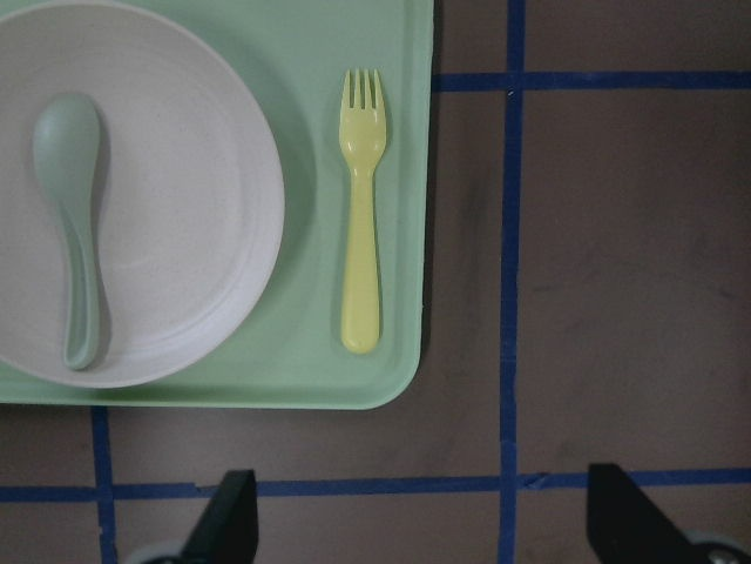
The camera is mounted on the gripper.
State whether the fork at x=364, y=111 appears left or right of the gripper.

left

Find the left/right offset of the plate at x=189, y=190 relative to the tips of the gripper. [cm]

left 12.0 cm

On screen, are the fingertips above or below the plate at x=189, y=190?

below

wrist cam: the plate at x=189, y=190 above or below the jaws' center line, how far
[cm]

up 9.4 cm

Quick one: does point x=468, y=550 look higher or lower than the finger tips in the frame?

lower

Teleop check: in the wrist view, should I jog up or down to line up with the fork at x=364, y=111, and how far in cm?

up 13.7 cm

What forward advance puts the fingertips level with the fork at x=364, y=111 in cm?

approximately 15.4 cm

